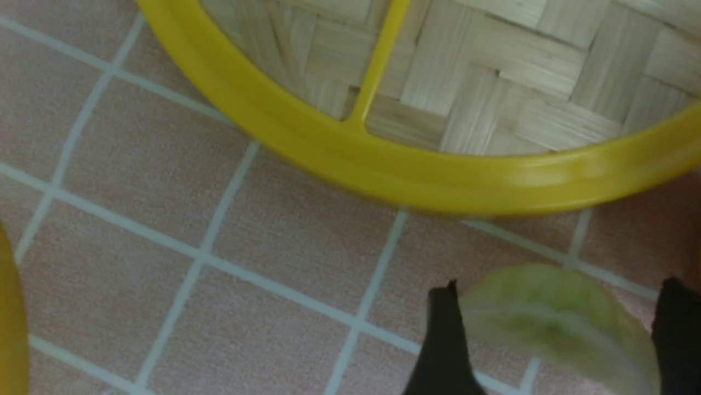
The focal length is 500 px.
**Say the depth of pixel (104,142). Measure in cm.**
15cm

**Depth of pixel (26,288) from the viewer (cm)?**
14cm

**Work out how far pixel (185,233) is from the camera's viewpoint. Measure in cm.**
15cm

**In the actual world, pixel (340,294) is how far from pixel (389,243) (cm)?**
2cm

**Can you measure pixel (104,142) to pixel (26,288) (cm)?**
5cm

